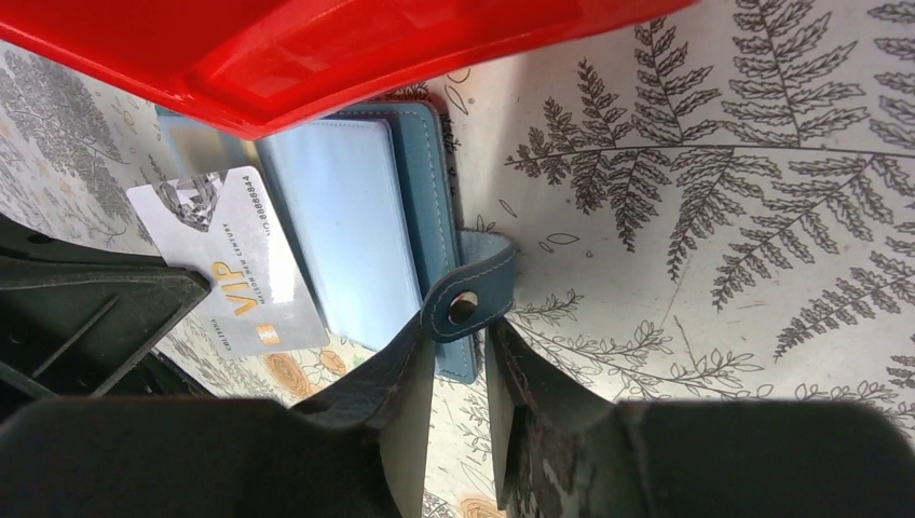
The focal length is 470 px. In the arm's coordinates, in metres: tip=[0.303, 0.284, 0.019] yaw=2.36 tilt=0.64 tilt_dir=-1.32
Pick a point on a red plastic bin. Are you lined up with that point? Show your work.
Red plastic bin: pixel (253, 65)
Where the gripper would land if it went straight down: (482, 298)
Gap right in the picture ≈ -0.035 m
Gap up in the picture ≈ 0.078 m
Picture right, in the arm's axes = (cos(yaw), sin(yaw)) = (cos(2.36), sin(2.36)) = (-0.710, 0.704)
Picture up, in the arm's axes = (-sin(yaw), cos(yaw)) = (-0.704, -0.710)
Move = gap right × picture right + gap up × picture up = -0.035 × (-0.710, 0.704) + 0.078 × (-0.704, -0.710) = (-0.030, -0.080) m
New position = tip + move = (0.303, 0.284) + (-0.030, -0.080) = (0.273, 0.204) m
Distance to move = √((-0.030)² + (-0.080)²) = 0.085 m
Lined up (within 0.02 m)? 0.085 ≥ 0.02, so no
